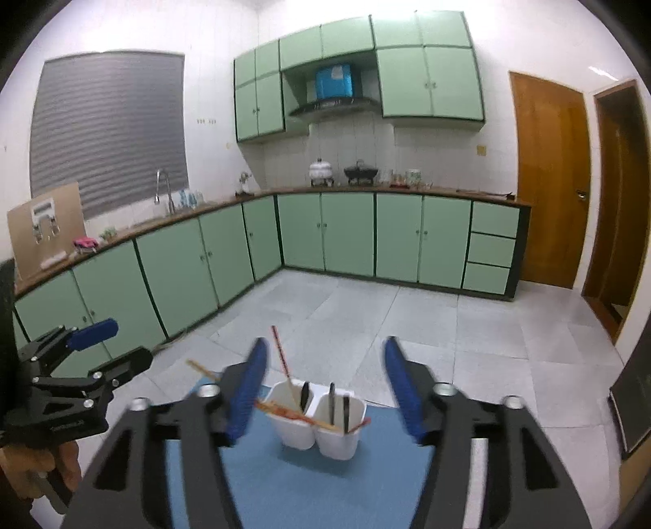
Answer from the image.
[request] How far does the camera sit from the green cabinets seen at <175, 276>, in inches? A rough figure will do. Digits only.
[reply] 55
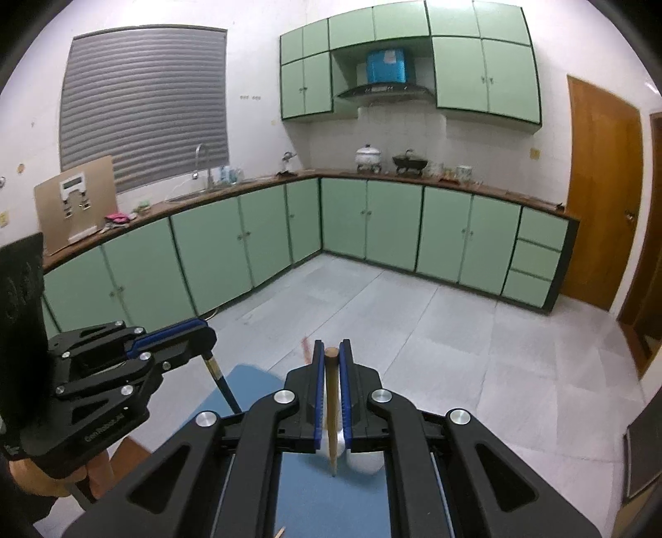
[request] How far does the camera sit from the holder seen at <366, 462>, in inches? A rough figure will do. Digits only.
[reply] 13
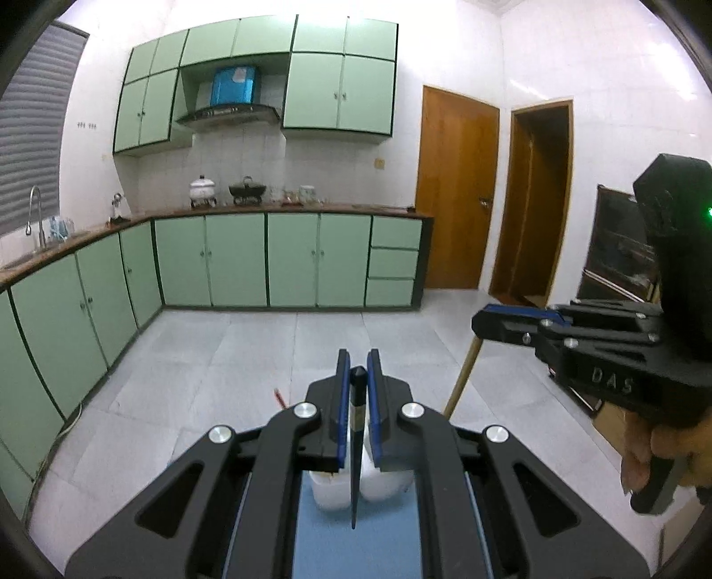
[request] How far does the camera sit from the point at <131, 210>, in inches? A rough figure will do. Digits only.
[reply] 73
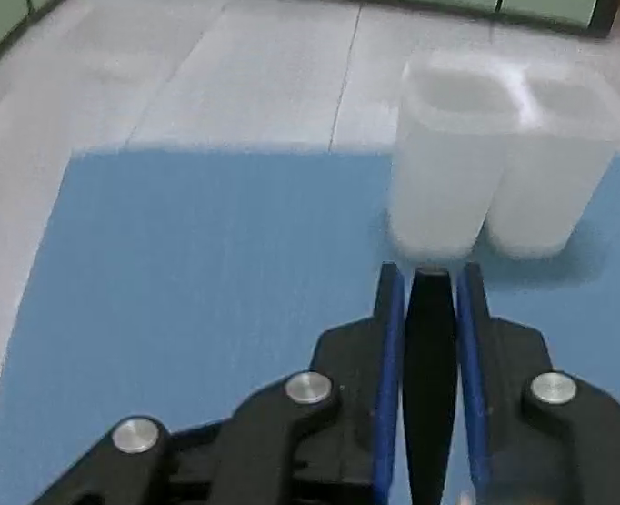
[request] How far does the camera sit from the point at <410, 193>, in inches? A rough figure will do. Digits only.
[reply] 14
